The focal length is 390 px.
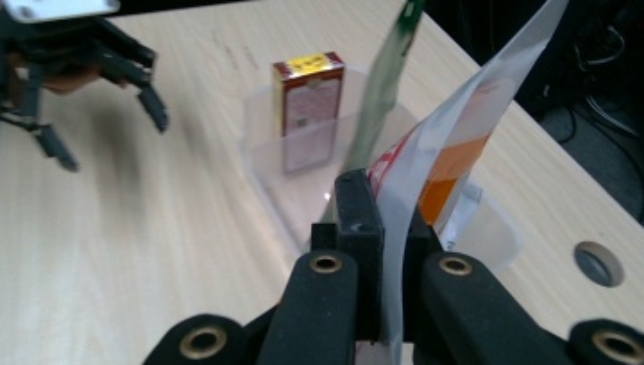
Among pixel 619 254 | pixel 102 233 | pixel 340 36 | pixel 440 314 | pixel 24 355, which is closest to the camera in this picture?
pixel 440 314

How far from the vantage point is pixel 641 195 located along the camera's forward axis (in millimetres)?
1338

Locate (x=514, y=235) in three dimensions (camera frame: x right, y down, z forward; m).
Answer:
(0.143, 0.039, 0.287)

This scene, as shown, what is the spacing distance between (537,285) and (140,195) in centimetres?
38.8

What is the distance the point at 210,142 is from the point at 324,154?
128 mm

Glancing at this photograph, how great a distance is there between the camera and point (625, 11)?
4.403ft

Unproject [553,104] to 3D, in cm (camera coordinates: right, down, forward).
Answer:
(90.8, -30.5, 149.2)

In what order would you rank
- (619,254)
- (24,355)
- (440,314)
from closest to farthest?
1. (440,314)
2. (24,355)
3. (619,254)

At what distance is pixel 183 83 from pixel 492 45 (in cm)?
133.6

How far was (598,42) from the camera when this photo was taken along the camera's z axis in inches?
54.21

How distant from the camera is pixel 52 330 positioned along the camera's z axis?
0.303 metres

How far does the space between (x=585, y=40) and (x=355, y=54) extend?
124.1 centimetres

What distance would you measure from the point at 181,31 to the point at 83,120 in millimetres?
198

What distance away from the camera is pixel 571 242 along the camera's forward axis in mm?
394

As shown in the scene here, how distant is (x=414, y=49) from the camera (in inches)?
22.75

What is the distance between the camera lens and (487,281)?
0.065m

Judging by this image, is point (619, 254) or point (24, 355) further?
point (619, 254)

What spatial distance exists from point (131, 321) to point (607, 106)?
1878 mm

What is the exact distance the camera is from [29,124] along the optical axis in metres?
0.288

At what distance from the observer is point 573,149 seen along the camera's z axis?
4.747 feet

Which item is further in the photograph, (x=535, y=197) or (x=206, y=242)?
(x=535, y=197)

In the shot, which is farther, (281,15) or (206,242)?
(281,15)

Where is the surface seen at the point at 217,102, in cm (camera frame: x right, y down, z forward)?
(-12.6, -9.6, 46.9)
